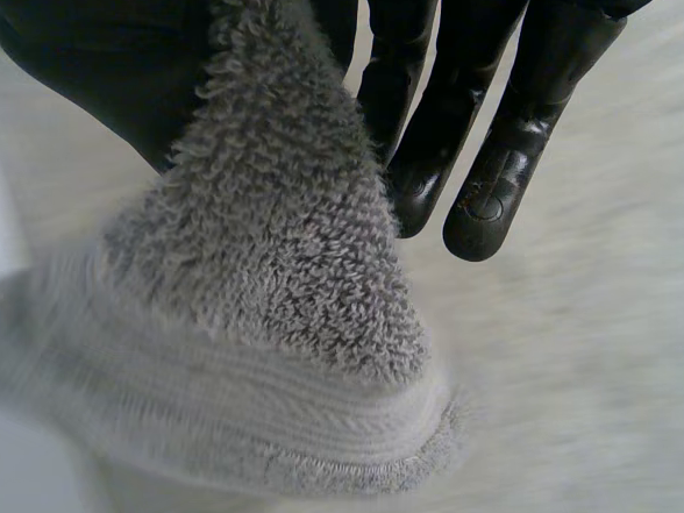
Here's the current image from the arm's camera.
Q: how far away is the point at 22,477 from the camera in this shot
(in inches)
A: 18.8 inches, roughly.
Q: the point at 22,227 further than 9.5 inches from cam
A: yep
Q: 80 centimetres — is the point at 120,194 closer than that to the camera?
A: yep
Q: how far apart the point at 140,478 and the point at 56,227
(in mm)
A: Close to 329 millimetres.
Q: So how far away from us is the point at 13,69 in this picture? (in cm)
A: It's 60.6 centimetres away.
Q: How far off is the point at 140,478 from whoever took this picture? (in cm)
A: Maybe 53.6 centimetres.
